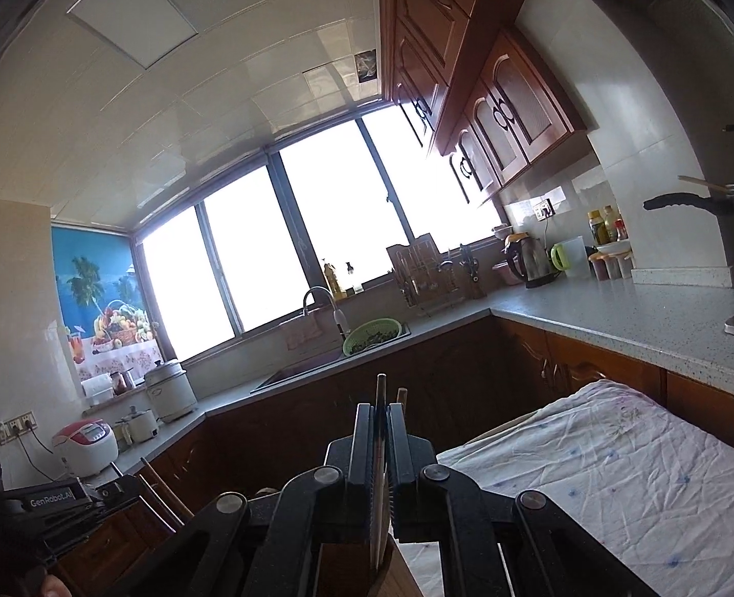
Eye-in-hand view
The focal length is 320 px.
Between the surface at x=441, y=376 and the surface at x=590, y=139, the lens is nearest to the surface at x=590, y=139.
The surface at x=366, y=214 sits 2.06 m from the camera.
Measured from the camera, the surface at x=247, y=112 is 1.60 m away.
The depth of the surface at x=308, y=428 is 1.33 m.
